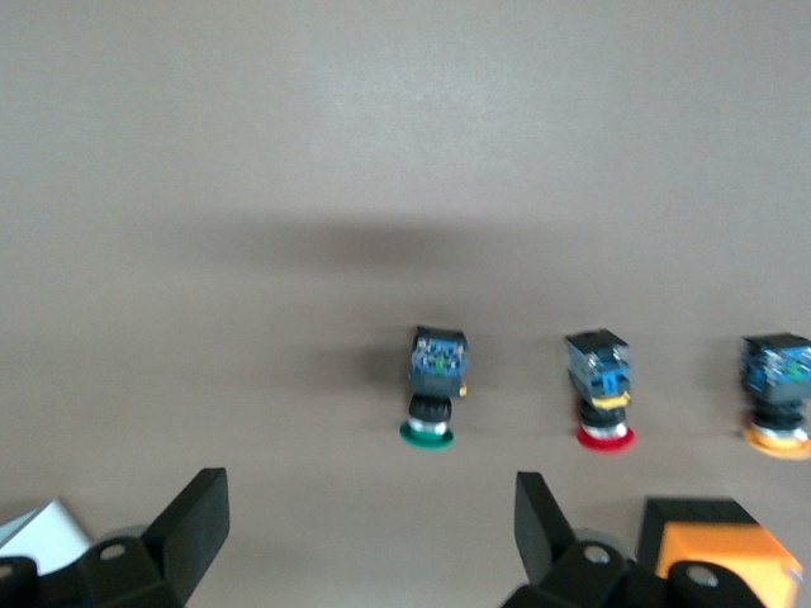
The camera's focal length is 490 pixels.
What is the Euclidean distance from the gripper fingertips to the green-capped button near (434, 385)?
About 6.3 inches straight-line.
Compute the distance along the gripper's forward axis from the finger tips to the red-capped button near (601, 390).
Still 5.8 inches.
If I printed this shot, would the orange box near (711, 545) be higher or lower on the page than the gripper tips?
The orange box near (711, 545) is lower in the shot.
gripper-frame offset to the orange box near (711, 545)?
Move 8.6 inches right, 4.8 inches down and 6.0 inches forward.
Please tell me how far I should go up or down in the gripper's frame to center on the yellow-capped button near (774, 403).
Shift 1.0 inches down.
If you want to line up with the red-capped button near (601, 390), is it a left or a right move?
Going by the photo, right.
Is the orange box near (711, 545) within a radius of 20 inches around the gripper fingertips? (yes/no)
yes
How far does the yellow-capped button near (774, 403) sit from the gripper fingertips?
I estimate 12.0 inches.
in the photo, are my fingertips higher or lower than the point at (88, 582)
In the photo, the fingertips appear higher than the point at (88, 582).
